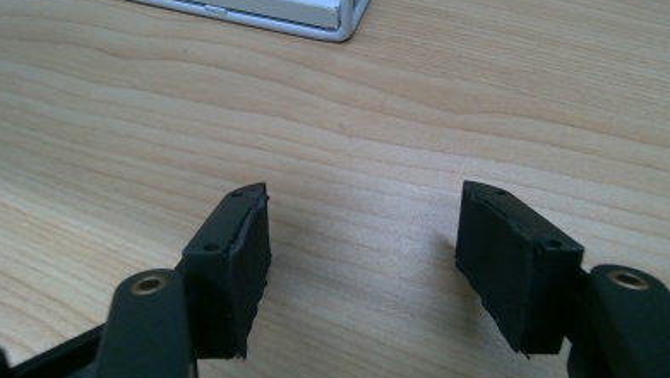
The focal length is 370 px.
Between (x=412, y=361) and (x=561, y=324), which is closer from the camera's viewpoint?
(x=561, y=324)

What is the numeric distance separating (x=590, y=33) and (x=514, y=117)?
0.067 metres

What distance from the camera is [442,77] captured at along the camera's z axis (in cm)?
14.9

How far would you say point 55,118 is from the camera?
136 mm

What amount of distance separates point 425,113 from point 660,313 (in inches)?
3.84

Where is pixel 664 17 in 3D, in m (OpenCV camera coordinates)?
(0.152, -0.079, 0.170)

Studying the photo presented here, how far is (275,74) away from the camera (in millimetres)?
148

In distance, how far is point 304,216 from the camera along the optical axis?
0.118 meters

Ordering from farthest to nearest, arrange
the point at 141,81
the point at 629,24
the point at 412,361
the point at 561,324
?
1. the point at 629,24
2. the point at 141,81
3. the point at 412,361
4. the point at 561,324

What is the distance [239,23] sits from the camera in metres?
0.161

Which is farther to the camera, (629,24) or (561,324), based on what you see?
(629,24)

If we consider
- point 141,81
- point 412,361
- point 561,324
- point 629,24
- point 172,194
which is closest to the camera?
point 561,324

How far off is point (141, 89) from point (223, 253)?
0.357 feet

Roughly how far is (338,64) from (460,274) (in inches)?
3.72

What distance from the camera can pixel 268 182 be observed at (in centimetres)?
12.4

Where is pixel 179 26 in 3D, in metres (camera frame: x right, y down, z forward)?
(-0.069, -0.072, 0.162)

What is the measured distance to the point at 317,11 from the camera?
147mm

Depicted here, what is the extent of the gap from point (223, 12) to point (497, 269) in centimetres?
15.0

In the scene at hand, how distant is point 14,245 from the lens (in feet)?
0.368

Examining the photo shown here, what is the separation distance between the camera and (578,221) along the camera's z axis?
4.68 inches

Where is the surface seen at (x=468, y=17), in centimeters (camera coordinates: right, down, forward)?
(6.1, -7.8, 16.8)

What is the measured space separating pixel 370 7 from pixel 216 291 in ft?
0.494

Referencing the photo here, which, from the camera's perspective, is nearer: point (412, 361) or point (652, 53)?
point (412, 361)
